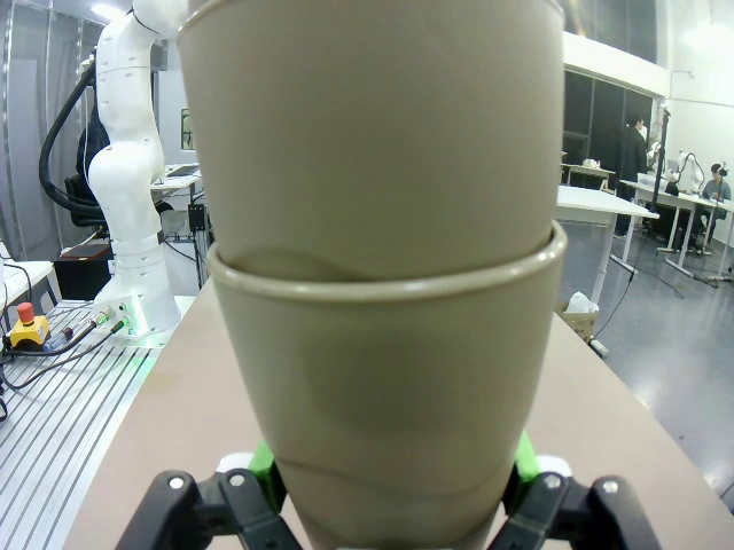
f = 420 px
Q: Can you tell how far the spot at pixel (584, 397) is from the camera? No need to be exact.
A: Roughly 44cm.
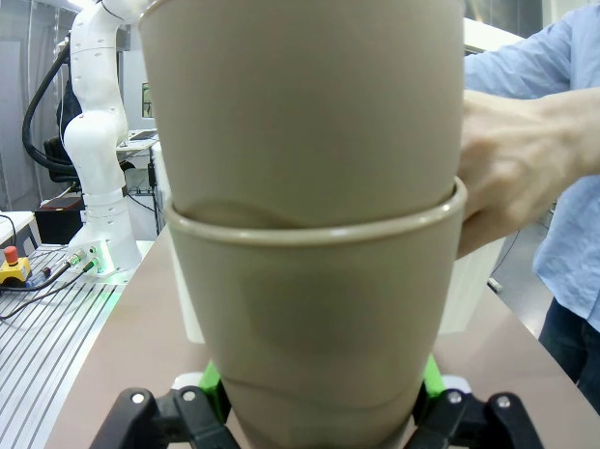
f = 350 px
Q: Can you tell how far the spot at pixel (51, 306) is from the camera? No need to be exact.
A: Roughly 63cm.
